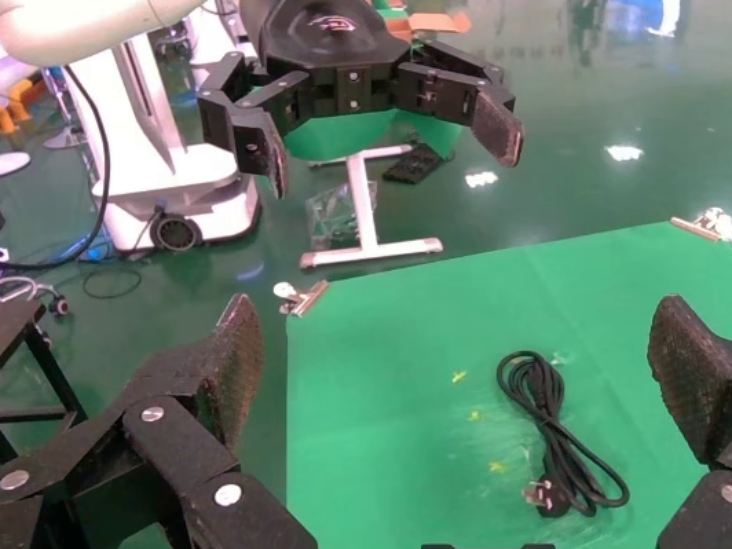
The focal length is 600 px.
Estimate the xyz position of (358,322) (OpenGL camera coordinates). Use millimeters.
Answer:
(-8, -59, -744)

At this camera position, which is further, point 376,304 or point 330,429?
point 376,304

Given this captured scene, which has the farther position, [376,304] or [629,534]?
[376,304]

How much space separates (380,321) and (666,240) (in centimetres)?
43.4

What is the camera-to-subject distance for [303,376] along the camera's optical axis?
673 mm

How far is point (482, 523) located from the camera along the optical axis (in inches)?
19.48

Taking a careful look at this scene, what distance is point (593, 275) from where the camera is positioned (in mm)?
769

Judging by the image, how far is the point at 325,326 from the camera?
2.443 feet

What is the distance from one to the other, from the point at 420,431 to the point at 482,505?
101mm

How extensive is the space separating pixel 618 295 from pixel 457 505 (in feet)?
1.201

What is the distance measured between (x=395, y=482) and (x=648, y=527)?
0.217 meters

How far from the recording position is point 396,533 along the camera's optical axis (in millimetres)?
499

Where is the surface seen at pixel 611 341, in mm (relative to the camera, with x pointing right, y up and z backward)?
(278, -76, -658)

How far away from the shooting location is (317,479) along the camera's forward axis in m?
0.554

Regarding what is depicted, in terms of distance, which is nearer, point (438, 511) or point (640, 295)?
point (438, 511)

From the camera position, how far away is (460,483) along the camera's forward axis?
20.88 inches

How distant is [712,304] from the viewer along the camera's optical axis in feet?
2.279

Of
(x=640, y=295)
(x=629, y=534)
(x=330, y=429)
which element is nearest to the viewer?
(x=629, y=534)

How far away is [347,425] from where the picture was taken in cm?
60.5

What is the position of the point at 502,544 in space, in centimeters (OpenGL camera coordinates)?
(11.1, -21.9, -47.7)

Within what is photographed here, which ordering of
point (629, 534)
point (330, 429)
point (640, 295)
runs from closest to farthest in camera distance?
point (629, 534), point (330, 429), point (640, 295)

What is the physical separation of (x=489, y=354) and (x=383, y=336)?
128 millimetres

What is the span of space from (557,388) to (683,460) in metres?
0.132
